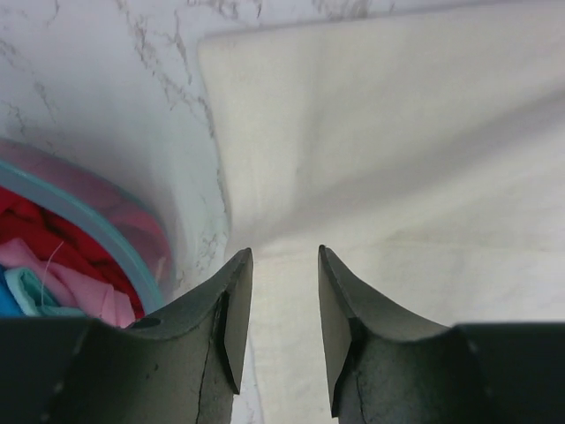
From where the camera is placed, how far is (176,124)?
211 mm

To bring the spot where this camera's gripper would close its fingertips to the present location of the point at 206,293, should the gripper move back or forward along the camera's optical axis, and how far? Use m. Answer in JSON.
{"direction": "back", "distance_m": 0.055}

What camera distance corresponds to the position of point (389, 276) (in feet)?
0.733

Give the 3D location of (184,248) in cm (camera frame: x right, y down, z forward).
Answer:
(-7.2, 2.5, 24.3)

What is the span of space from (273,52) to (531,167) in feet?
0.503

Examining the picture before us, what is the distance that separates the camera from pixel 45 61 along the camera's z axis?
211 mm

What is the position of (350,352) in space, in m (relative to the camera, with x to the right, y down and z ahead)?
(0.013, 0.029, 0.072)

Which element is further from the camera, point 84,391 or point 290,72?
point 290,72

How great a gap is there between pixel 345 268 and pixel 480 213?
0.402ft

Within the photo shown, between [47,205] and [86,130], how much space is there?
0.304ft

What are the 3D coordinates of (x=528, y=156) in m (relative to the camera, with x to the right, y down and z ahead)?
(0.129, -0.030, 0.183)

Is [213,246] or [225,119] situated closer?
[225,119]

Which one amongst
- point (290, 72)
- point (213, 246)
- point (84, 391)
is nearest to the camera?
point (84, 391)

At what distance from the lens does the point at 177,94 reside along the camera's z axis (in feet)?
0.671

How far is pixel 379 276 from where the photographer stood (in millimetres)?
225

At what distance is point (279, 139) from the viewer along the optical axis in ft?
0.668

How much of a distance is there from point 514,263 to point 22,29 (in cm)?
32.8

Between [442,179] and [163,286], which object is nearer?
[442,179]

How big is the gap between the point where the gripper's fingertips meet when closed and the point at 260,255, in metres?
0.088

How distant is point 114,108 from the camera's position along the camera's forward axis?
0.703 ft

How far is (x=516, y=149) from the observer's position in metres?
0.183

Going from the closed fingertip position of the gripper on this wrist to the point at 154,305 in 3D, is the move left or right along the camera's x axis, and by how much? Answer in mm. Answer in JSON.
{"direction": "left", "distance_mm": 61}

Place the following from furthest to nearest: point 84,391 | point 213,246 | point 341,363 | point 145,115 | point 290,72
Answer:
point 213,246 → point 145,115 → point 290,72 → point 341,363 → point 84,391

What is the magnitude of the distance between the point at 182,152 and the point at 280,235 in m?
0.082

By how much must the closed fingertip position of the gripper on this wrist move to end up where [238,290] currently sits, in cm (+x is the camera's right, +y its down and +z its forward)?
(-1.3, 0.4, -4.5)

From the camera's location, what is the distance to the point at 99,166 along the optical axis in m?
0.231

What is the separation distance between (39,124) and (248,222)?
15.4 cm
